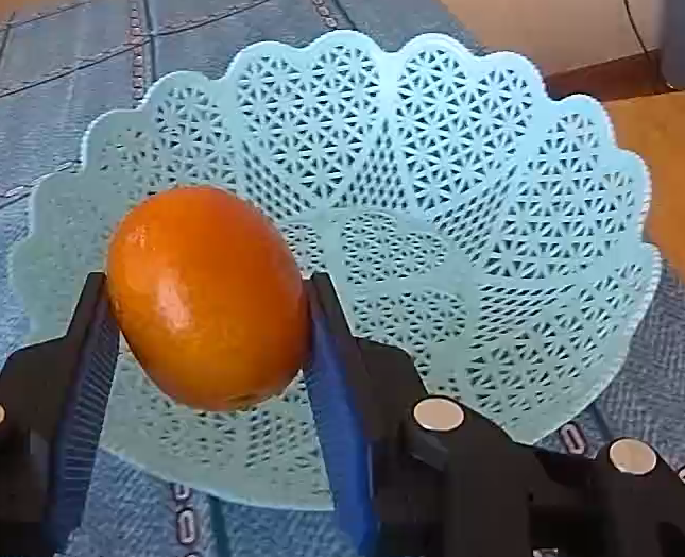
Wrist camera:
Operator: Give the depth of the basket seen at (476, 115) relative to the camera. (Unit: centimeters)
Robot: 27.1 cm
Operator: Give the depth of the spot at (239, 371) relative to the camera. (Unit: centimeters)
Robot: 10.7 cm
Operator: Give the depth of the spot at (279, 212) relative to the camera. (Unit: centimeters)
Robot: 28.5 cm
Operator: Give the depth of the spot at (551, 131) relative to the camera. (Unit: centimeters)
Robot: 24.7 cm
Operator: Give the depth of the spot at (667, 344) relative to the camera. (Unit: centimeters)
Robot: 22.3 cm
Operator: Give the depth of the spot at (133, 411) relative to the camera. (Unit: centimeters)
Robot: 18.0 cm
